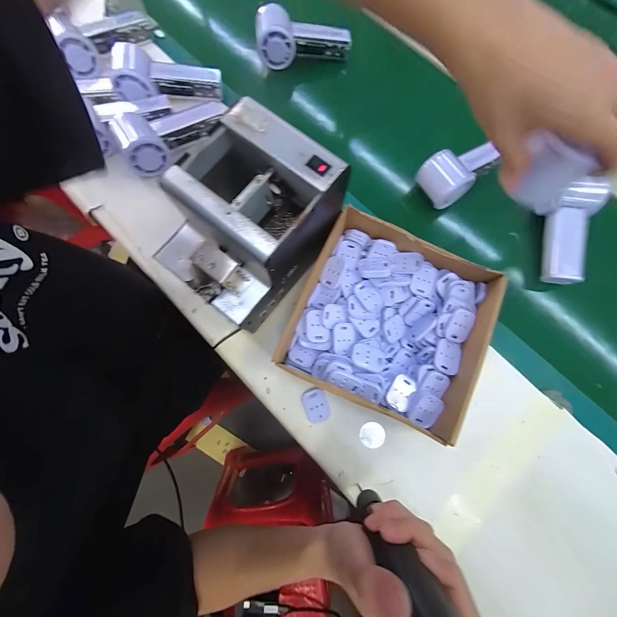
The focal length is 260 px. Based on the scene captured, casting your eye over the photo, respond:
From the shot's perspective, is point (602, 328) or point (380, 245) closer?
point (380, 245)

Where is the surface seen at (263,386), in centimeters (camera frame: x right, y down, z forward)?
(-5.7, 10.0, 33.3)

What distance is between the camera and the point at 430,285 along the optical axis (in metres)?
0.324

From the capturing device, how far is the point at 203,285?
0.280 metres

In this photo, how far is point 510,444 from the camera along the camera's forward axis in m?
0.325

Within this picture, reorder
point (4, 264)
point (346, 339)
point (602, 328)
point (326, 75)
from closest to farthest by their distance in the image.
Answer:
point (4, 264)
point (346, 339)
point (326, 75)
point (602, 328)

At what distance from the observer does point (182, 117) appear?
37.4 centimetres

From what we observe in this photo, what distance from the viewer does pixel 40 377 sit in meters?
0.346

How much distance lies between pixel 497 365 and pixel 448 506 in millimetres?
187

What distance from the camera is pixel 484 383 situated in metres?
0.351

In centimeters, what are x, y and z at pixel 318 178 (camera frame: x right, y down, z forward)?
(0.9, -11.4, 22.9)

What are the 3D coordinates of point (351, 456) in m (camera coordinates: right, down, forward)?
(0.053, 0.182, 0.320)

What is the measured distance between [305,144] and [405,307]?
0.213 meters

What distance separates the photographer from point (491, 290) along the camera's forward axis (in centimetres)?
30.0

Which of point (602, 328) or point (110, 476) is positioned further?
point (602, 328)

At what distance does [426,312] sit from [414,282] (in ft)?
0.135

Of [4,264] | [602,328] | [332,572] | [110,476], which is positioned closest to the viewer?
[4,264]

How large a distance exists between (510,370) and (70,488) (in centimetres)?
57.8

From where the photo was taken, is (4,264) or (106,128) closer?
(4,264)

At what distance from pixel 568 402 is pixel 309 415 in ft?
1.091

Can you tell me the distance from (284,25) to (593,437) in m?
0.730

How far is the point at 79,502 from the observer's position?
0.310 metres

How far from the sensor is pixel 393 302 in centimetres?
32.7
